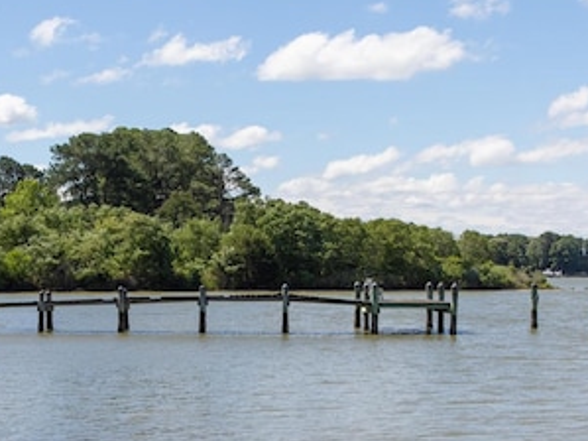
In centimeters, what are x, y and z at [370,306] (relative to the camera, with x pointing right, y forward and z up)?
(357, 5249, -406)

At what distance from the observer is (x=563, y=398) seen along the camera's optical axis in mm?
28145

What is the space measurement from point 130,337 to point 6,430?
1139 inches

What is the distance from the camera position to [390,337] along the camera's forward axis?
51.3m

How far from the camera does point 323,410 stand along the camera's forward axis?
80.5ft

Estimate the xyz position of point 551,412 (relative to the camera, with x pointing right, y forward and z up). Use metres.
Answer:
(5.71, 25.17, -4.30)

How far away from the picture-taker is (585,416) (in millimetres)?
24627

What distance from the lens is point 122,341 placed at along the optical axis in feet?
153

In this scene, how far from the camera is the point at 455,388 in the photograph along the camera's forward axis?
98.3 ft

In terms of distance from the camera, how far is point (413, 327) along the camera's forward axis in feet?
190

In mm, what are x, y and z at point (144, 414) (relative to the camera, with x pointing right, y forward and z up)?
(-3192, 23217, -4156)

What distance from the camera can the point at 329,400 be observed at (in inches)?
1046

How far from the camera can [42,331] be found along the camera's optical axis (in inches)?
1995
